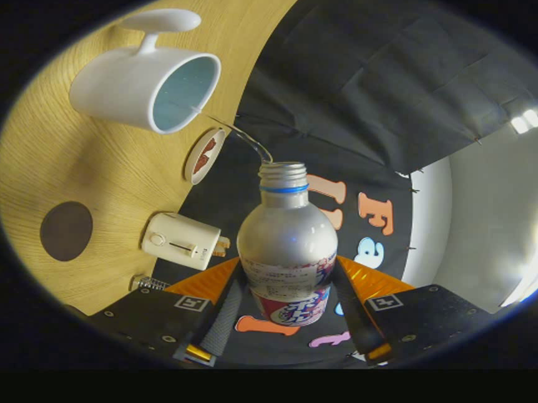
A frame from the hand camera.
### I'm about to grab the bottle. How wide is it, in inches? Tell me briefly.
The bottle has a width of 2.3 in.

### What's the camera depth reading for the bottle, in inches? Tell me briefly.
In this image, the depth of the bottle is roughly 4.1 in.

